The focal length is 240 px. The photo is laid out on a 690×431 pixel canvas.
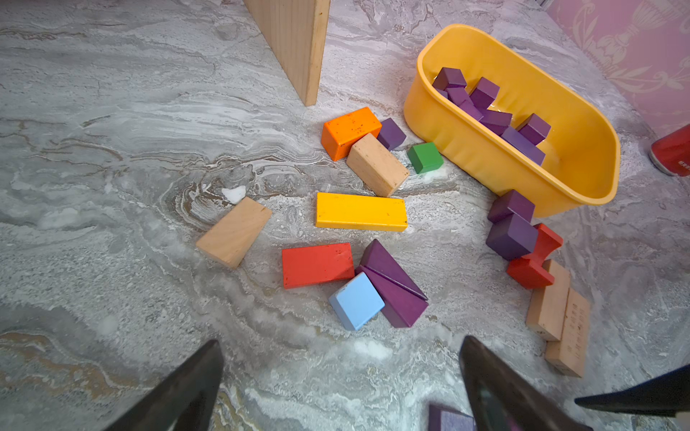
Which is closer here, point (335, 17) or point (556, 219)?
point (556, 219)

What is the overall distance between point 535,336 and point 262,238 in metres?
0.279

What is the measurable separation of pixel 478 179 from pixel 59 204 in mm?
407

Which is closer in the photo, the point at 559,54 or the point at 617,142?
the point at 617,142

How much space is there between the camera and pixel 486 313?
9.32 inches

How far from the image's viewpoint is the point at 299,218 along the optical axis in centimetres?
23.4

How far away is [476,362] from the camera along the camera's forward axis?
0.084 metres

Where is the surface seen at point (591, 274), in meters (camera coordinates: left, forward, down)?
(-0.292, 0.284, 0.070)

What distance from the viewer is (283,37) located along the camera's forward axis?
0.270m

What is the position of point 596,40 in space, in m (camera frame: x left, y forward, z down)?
(-0.569, 0.541, -0.359)

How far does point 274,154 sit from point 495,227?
25.4cm

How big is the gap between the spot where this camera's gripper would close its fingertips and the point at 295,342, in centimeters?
11.4

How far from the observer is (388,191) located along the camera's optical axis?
0.797 feet

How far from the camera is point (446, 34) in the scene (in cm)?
30.4

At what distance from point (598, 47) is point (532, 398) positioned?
2.654 feet

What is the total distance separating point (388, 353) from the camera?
20.4 centimetres

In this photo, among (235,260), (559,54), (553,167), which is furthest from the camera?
(559,54)

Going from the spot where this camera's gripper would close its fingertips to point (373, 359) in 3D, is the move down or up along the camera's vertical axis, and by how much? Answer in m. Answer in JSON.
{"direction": "down", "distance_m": 0.064}

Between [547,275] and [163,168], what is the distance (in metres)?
0.377

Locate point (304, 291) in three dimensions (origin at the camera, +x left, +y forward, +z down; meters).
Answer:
(0.032, 0.209, 0.064)

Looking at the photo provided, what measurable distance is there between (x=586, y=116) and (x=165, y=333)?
50.1cm

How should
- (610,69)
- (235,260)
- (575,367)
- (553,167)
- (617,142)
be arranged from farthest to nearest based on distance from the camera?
(610,69), (553,167), (617,142), (575,367), (235,260)

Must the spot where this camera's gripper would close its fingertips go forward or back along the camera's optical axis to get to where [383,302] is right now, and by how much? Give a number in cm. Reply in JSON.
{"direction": "forward", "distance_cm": 9.5}

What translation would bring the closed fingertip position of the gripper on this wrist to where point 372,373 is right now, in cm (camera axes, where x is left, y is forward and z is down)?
(-2.4, 10.0, 7.2)

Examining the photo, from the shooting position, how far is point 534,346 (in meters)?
0.234

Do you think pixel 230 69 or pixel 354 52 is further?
pixel 354 52

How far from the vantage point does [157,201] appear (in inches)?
8.35
